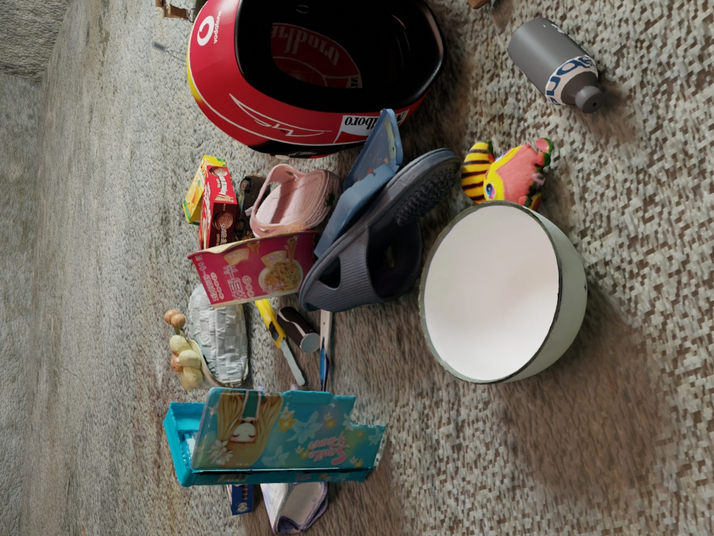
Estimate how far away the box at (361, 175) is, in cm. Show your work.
Opposite edges: (394, 114), (317, 258)
True size ≈ 18.0 cm
Size in the image = √((394 - 317)² + (258 - 114)²) = 163 px
Focal length ≈ 680 px
Depth = focal length · true size / size in the image = 680 · 18.0 / 163 = 75.1 cm
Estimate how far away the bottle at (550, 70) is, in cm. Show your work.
Opposite edges: (518, 28), (598, 108)
True size ≈ 9.8 cm
Size in the image = √((598 - 518)² + (108 - 28)²) = 113 px
Depth = focal length · true size / size in the image = 680 · 9.8 / 113 = 59.0 cm
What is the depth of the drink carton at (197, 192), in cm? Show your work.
Opposite edges: (220, 158), (188, 223)
True size ≈ 13.2 cm
Size in the image = √((220 - 188)² + (223 - 158)²) = 72 px
Depth = focal length · true size / size in the image = 680 · 13.2 / 72 = 124.7 cm
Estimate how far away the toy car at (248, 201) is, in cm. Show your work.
Opposite edges: (253, 173), (238, 240)
True size ≈ 10.7 cm
Size in the image = √((253 - 238)² + (240 - 173)²) = 69 px
Depth = focal length · true size / size in the image = 680 · 10.7 / 69 = 105.4 cm
